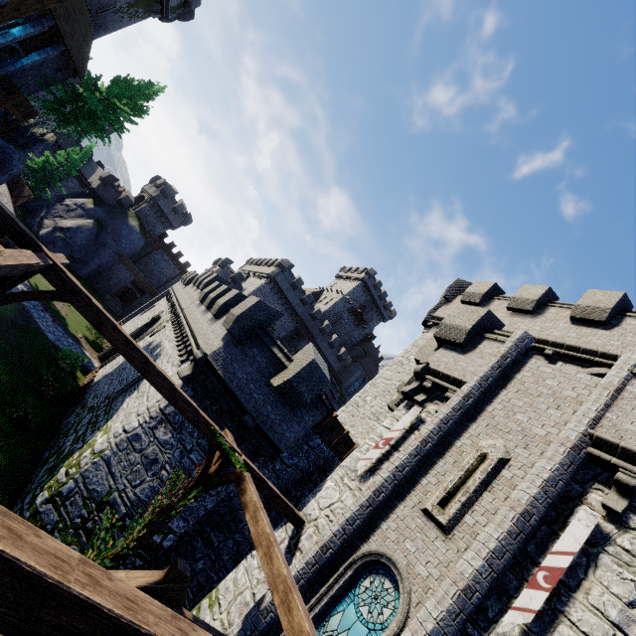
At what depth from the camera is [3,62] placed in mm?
22938

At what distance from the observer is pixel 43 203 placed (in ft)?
136

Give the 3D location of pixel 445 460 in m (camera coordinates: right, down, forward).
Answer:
(3.64, 4.06, 9.06)

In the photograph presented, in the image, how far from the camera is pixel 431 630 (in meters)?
5.99

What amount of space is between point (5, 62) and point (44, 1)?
18.3 m

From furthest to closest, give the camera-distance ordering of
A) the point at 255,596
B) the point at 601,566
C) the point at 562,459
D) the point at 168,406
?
1. the point at 168,406
2. the point at 255,596
3. the point at 562,459
4. the point at 601,566

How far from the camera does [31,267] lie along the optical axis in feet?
16.8

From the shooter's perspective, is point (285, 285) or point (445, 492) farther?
point (285, 285)

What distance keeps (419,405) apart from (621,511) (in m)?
5.50

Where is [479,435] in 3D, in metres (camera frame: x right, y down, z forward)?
(4.65, 3.39, 9.15)

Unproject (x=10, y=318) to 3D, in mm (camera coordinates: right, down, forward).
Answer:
(-18890, 31, 19531)

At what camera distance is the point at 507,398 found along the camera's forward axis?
31.6ft

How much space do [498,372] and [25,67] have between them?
1462 inches

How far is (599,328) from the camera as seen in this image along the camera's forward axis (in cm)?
1356

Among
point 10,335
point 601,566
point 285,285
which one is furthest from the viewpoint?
point 285,285

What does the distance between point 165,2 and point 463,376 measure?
4334cm

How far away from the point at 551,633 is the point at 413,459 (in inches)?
160

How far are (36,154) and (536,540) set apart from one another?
232ft

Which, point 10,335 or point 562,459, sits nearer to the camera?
point 562,459

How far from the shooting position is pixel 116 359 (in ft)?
77.8

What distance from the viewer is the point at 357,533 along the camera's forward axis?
853cm

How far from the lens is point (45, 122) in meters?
26.7

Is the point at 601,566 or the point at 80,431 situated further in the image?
the point at 80,431
